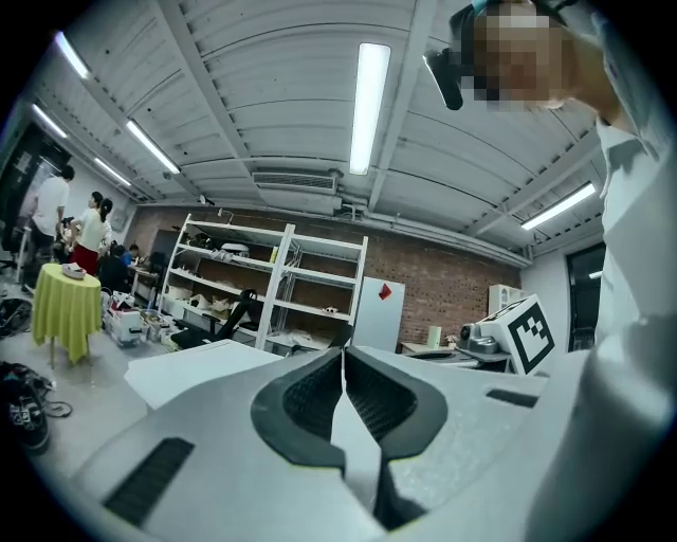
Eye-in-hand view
the spot at pixel 340,136 camera range = 1.54 m
the spot at pixel 329,143 depth from viewpoint = 1.67 m
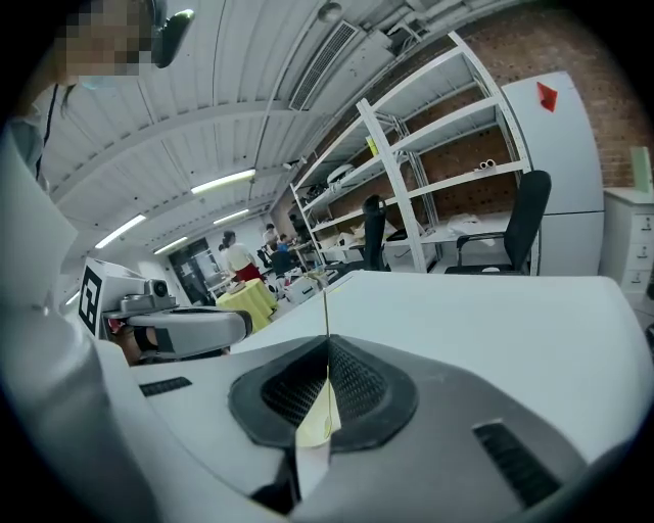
the spot at pixel 363,198 camera range = 2.43 m
the spot at pixel 260,321 depth from viewpoint = 1.57 m
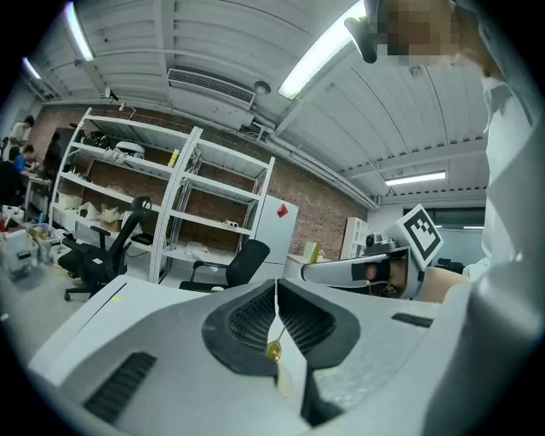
the spot at pixel 324,143 camera range = 2.21 m
the spot at pixel 306,217 depth from viewpoint = 2.69 m
